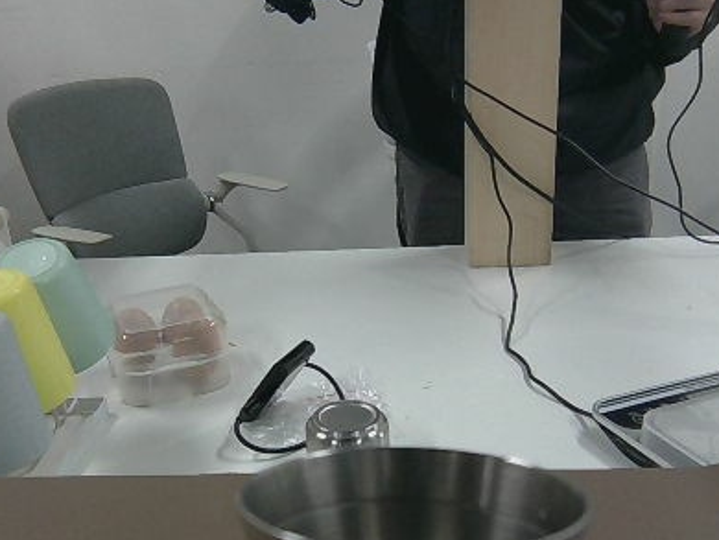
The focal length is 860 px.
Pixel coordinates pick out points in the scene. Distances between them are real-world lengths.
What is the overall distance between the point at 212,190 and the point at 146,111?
28.0 centimetres

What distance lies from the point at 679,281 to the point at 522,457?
1.364ft

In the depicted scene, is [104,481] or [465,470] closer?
[465,470]

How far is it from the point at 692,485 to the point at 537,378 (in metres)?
0.345

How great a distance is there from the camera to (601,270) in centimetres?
98.7

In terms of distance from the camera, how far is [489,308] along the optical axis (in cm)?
89.6

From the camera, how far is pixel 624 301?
0.895 metres

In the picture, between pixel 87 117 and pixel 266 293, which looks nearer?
pixel 266 293

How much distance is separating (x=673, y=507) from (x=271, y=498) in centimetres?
23.3

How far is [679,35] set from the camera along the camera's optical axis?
3.770ft

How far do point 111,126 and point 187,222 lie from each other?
0.276 metres

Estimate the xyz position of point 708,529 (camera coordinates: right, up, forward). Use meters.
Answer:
(0.149, -0.111, 0.361)

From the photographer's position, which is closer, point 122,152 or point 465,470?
point 465,470

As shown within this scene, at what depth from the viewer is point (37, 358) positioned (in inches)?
21.04

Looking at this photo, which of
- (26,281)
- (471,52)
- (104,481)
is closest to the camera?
(104,481)

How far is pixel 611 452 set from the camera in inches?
24.46

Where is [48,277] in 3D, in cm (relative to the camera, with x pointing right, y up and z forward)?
(-21.1, -0.5, 57.7)

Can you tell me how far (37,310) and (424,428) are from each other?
0.988ft

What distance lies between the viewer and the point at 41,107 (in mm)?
1823

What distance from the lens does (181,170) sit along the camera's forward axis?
83.13 inches

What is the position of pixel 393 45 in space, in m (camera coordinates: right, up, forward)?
(0.048, 0.321, 1.261)

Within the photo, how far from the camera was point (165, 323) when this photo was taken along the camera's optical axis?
0.737 metres

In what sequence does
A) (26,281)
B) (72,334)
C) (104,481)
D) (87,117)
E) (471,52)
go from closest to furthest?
(104,481) → (26,281) → (72,334) → (471,52) → (87,117)
